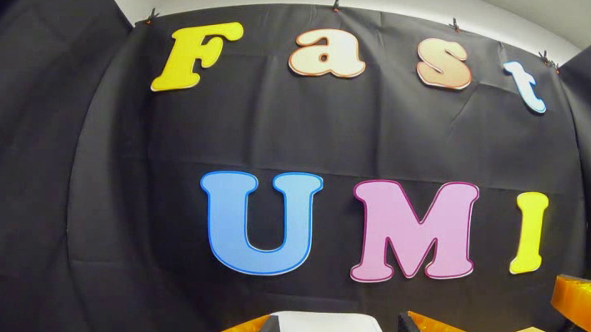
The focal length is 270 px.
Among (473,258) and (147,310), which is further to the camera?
(147,310)

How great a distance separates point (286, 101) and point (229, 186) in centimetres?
31.2

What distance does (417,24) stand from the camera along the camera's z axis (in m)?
0.77

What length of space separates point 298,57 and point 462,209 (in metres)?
0.71

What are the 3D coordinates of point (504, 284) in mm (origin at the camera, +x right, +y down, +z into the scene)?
(637, 413, 554)

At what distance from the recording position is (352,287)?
0.65 m

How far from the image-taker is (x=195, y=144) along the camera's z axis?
752 millimetres

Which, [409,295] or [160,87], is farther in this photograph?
[160,87]

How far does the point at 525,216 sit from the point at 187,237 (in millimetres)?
1038

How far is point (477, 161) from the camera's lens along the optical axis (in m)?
0.64

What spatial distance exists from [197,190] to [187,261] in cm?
25.0

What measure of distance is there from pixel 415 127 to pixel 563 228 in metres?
0.69

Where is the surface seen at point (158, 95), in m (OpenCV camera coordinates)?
(-0.478, -0.282, 0.807)

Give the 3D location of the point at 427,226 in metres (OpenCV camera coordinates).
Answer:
(0.348, 0.182, 0.628)

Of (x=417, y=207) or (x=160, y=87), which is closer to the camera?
(x=417, y=207)

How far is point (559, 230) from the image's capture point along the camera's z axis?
538 mm

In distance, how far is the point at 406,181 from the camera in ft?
2.18

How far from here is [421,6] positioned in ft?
2.78

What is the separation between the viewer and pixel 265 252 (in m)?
0.68

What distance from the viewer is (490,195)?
2.014 ft

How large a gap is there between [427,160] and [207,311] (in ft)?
2.79
